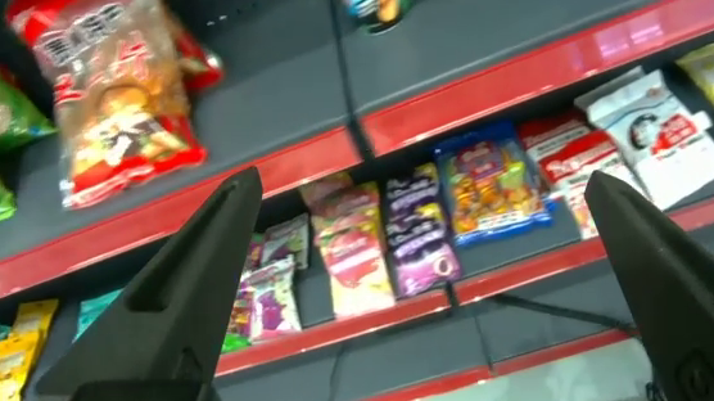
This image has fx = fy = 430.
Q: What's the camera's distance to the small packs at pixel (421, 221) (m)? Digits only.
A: 0.786
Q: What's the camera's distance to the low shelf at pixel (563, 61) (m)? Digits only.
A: 0.369
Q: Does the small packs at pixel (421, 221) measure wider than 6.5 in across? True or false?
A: False.
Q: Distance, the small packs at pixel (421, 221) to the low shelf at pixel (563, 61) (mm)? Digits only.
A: 456
